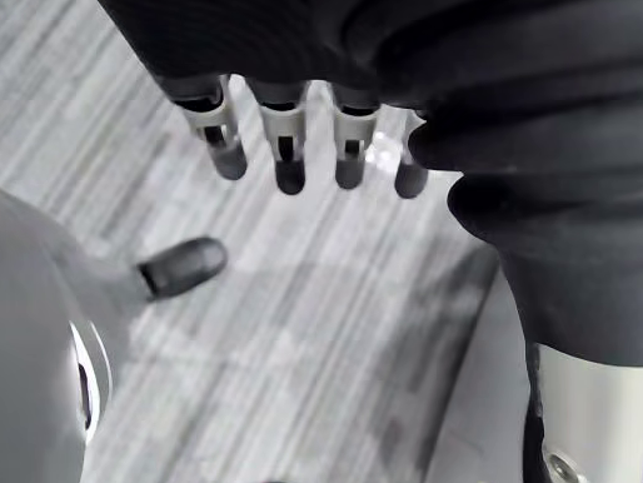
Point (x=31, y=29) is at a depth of 56.6 cm.
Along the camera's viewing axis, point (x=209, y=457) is 54.3 cm out.
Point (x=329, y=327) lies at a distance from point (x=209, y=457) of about 25.4 cm.
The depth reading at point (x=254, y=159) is 61.0 cm.
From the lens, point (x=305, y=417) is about 57.9 cm away.
